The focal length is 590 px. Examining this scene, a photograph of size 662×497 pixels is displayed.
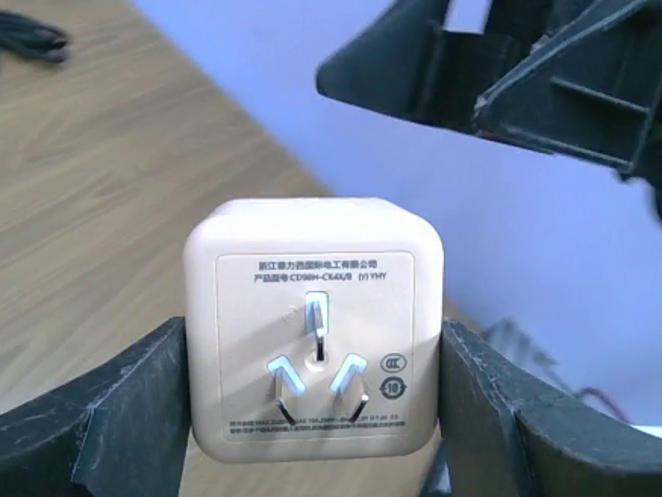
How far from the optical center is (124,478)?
0.319 ft

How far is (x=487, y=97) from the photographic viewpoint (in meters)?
0.203

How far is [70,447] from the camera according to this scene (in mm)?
78

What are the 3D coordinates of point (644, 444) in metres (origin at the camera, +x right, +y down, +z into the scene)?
(0.038, 0.024, 0.070)

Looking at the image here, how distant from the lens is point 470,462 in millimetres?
112

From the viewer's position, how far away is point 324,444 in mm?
132

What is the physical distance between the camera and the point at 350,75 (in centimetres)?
27.1

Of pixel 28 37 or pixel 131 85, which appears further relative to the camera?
pixel 131 85

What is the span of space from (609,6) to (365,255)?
15.8 centimetres

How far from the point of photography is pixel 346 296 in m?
0.130

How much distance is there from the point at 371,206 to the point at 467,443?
0.059 metres

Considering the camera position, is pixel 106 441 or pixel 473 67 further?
pixel 473 67

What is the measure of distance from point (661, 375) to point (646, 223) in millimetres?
210

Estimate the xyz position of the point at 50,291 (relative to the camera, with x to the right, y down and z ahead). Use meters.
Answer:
(-0.215, 0.033, 0.456)

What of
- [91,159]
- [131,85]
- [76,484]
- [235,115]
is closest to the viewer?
[76,484]

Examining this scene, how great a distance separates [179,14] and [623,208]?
606 mm

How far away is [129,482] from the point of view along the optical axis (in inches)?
3.89

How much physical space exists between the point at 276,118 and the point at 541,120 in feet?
2.003

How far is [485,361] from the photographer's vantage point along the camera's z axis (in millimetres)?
111

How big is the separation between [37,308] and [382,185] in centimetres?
45.6

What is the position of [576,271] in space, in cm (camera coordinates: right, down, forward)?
(30.1, 2.9, 71.9)

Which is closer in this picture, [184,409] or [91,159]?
[184,409]

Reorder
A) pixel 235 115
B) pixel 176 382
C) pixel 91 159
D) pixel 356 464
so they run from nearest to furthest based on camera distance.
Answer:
pixel 176 382, pixel 356 464, pixel 91 159, pixel 235 115
